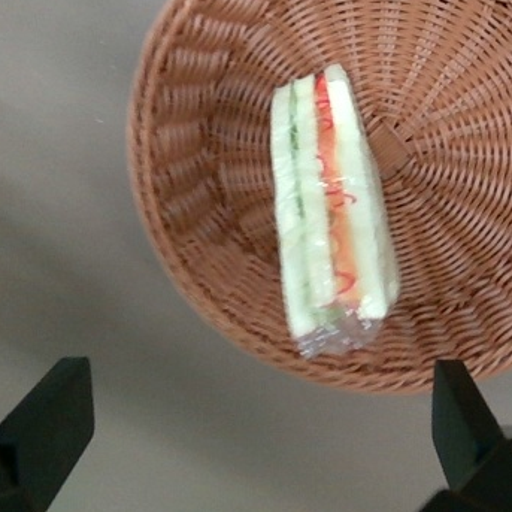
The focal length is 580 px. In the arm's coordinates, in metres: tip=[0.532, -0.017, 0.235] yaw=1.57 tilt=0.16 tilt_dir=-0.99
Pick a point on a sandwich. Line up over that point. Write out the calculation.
Sandwich: pixel (335, 208)
Spot straight below the gripper: (318, 222)
Offset right in the image ~ 0.007 m
Offset up in the image ~ 0.006 m
Image right, in the arm's axes = (cos(yaw), sin(yaw)) = (cos(1.57), sin(1.57)) = (0.001, 1.000)
Image up, in the arm's axes = (-sin(yaw), cos(yaw)) = (-1.000, 0.001)
Move = offset right * image right + offset up * image up = 0.007 * (0.001, 1.000) + 0.006 * (-1.000, 0.001) = (-0.006, 0.007) m
New position = tip + move = (0.532, -0.017) + (-0.006, 0.007) = (0.526, -0.010) m
Length of the move = sqrt((-0.006)**2 + 0.007**2) = 0.009 m
Already lined up (within 0.02 m)? 0.009 < 0.02, so yes
